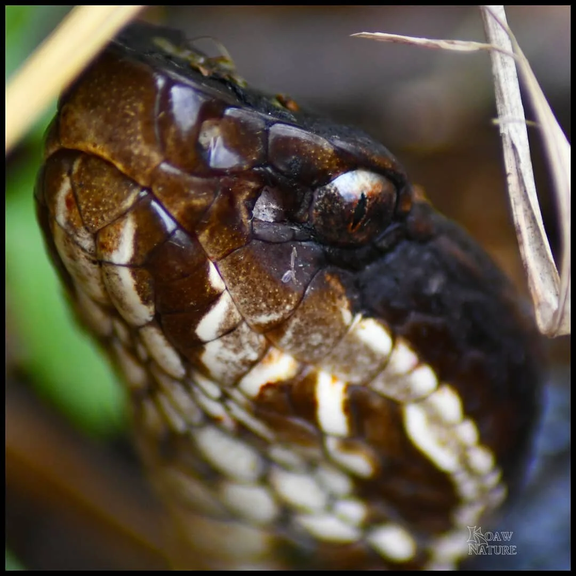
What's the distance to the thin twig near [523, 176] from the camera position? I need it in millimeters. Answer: 50
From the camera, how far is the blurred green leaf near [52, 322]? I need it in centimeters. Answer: 7.3
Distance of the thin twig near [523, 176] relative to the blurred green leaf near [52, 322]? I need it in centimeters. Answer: 3.8
